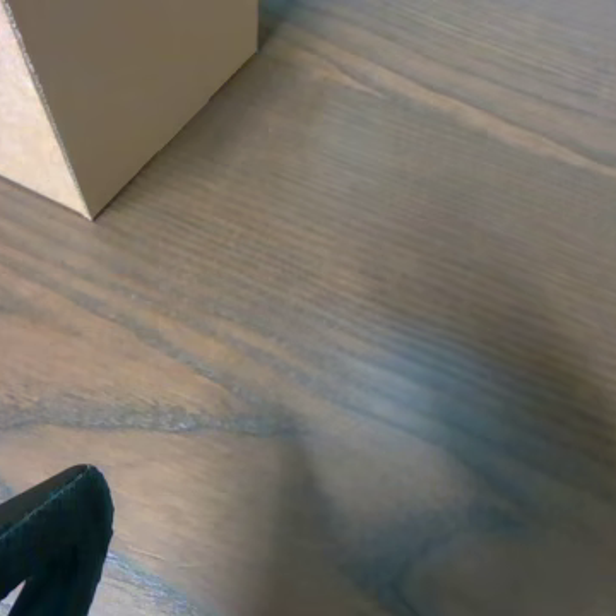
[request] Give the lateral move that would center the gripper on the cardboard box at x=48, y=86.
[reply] 4.0 inches to the left
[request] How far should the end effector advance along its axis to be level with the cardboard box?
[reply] 4.4 inches
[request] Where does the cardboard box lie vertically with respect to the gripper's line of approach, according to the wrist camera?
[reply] 2.4 inches up
